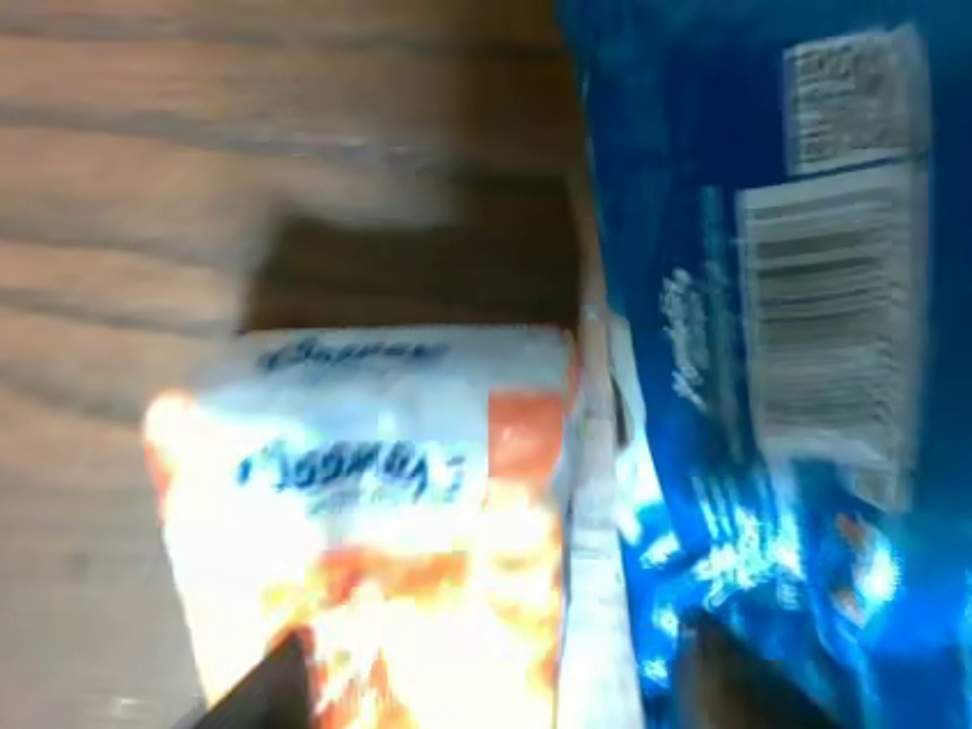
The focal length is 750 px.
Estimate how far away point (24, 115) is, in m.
0.109
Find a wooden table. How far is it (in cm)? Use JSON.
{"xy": [33, 273], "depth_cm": 11.8}
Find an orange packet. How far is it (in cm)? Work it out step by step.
Pixel: (397, 528)
Opposite edges: (175, 574), (560, 574)
Size in the image = 560 - 175 = 385 px
Real size ≈ 4.9 cm
Depth = focal length · real size / size in the image = 750 · 4.9 / 385 = 9.5 cm
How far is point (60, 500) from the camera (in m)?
0.136
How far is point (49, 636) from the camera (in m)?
0.149
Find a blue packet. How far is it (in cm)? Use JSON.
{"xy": [675, 345], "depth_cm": 9.9}
